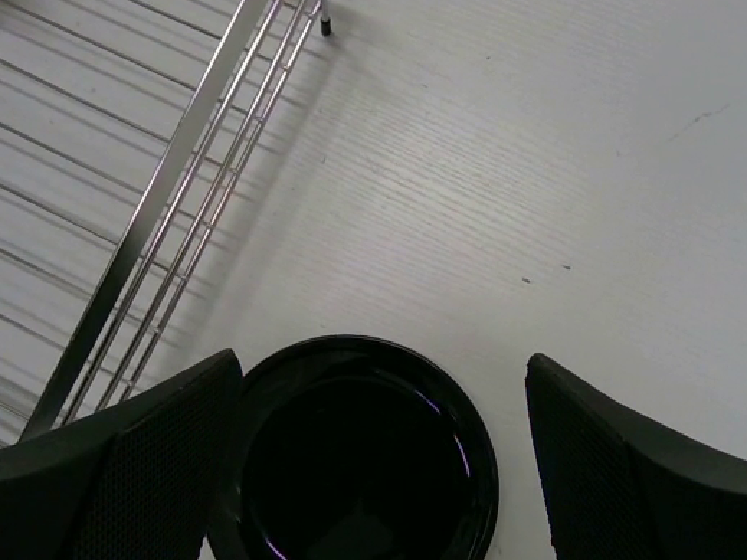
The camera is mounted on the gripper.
Checking alignment with the black plate at (353, 526): does the arm go left or right? Reply in plain English.
Compared with the jaws, the black plate at (353, 526) is off to the left.
what's the forward distance to the black plate at (353, 526) from the fingertips along the gripper's axis
(in cm) Reply in plain English.
Measured along the approach axis, the fingertips are short of the black plate at (353, 526) by 1.0cm.
